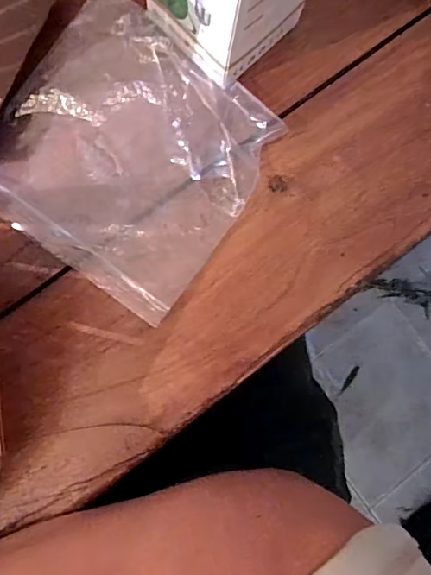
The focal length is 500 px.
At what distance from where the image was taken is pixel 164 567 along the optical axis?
238 millimetres

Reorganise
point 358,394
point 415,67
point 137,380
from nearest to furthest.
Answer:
point 137,380
point 415,67
point 358,394

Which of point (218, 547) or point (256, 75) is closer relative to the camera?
point (218, 547)

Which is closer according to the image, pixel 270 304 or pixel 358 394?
pixel 270 304

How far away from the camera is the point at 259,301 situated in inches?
11.50

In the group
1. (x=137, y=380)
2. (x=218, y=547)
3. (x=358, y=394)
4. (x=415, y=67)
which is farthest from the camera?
(x=358, y=394)

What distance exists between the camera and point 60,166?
28.6 cm

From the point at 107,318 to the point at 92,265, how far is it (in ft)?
0.100

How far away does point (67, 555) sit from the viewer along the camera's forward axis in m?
0.236

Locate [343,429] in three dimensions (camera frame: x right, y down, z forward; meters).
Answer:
(0.254, 0.282, 1.019)

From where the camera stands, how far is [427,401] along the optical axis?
1.005 meters

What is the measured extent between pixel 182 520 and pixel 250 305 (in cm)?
11.7

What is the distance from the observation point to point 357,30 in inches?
12.28

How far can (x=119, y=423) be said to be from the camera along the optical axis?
10.87 inches

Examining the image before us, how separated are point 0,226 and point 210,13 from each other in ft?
0.527

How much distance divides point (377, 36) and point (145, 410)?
0.264 metres

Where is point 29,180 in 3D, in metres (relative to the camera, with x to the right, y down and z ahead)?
(-0.106, -0.061, 0.285)

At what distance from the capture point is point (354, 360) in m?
1.029

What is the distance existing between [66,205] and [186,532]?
7.17 inches

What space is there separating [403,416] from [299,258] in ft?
2.745

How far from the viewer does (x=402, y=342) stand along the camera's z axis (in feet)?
3.264

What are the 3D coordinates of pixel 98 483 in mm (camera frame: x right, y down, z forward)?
(-62, 104, 272)

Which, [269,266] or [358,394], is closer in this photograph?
[269,266]
